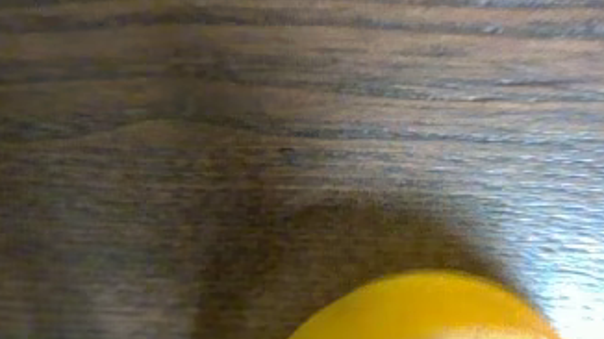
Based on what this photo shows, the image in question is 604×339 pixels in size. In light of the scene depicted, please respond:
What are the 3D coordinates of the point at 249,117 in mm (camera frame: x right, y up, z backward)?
(-8, 7, -86)

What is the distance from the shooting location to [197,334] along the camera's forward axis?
3.69 inches

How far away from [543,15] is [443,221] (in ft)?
0.103

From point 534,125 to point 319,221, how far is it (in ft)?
0.111

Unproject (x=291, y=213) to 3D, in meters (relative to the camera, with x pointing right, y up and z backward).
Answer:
(-0.002, -0.007, -0.090)

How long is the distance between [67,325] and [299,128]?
0.048 m

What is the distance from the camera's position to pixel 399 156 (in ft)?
0.292

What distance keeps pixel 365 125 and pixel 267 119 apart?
14 mm

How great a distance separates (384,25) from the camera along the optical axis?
0.278ft

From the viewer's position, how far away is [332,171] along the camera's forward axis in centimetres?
8.9

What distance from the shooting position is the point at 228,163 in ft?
0.288

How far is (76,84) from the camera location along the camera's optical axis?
0.275 ft

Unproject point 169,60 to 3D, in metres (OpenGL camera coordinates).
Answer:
(-0.019, 0.015, -0.084)

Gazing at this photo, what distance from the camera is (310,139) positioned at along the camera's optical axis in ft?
0.288

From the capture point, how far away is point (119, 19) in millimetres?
82

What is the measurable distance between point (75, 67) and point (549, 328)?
80mm

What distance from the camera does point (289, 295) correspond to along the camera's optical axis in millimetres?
93
